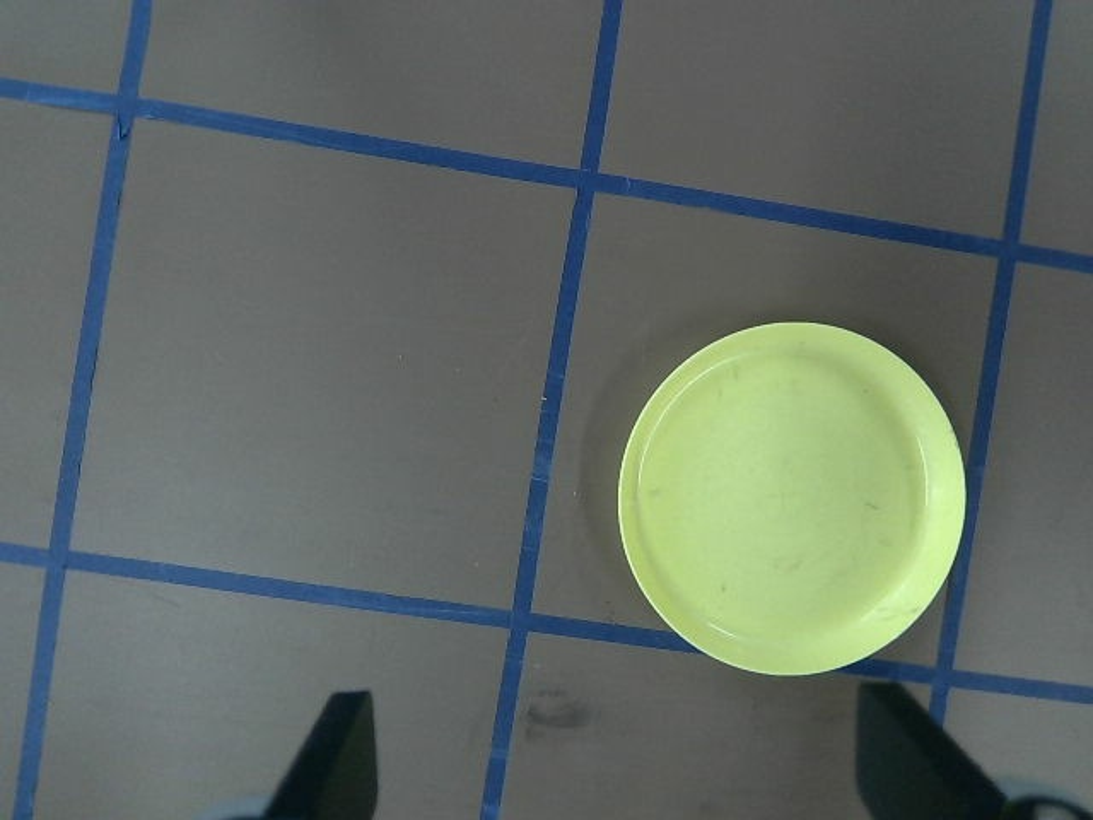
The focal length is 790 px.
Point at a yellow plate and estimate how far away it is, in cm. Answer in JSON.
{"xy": [791, 482], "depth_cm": 42.6}
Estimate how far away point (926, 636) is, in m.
0.435
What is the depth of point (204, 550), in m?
0.413
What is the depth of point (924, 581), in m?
0.422
